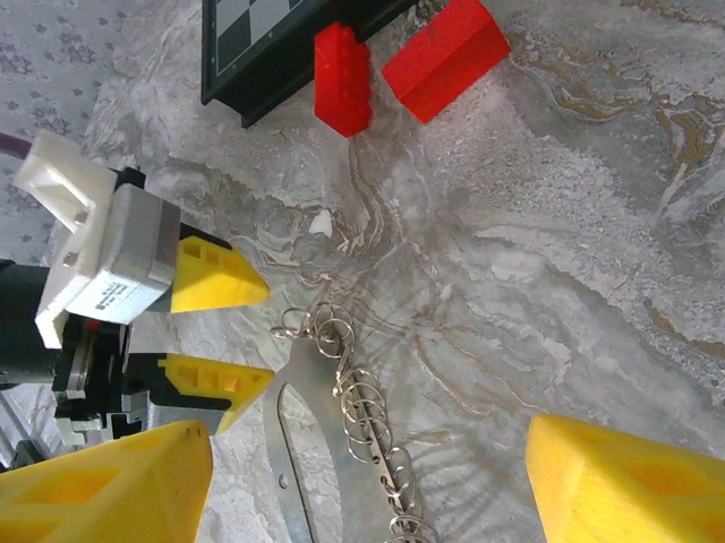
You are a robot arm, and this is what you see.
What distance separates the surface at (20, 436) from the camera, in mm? 516
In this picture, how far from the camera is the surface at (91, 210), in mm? 161
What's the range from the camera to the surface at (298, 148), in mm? 325
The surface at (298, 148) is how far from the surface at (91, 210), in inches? 7.3
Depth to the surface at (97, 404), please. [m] 0.192
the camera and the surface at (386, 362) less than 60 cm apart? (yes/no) yes
